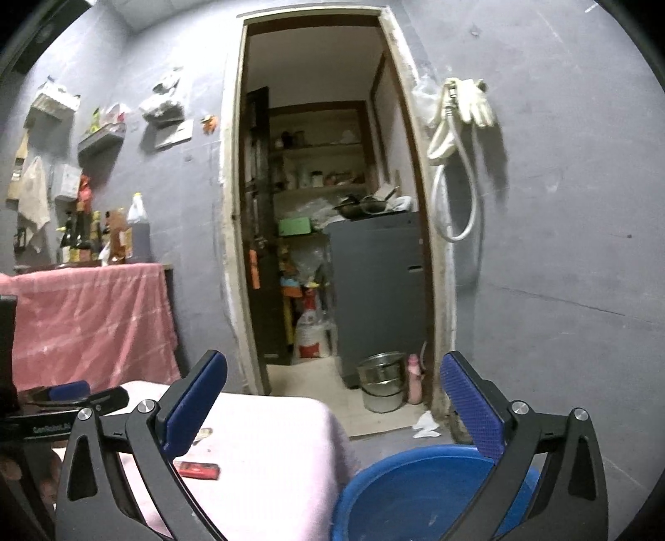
Prompt: How far is the surface at (538, 368) located from the surface at (186, 147)? Use a full sentence.
Response: The vector from the surface at (538, 368) to the surface at (186, 147) has a length of 132.1 cm.

Prompt: Quick one: depth of the surface at (162, 189)? Use a full sentence.
Response: Measured from the camera, the surface at (162, 189) is 75.2 cm away.

Prompt: Is a steel pot in the frame? (yes/no)
Response: yes

Prompt: What distance is the grey cabinet from the camera at? Use a full sentence.
Response: The distance from the camera to the grey cabinet is 119.4 cm.

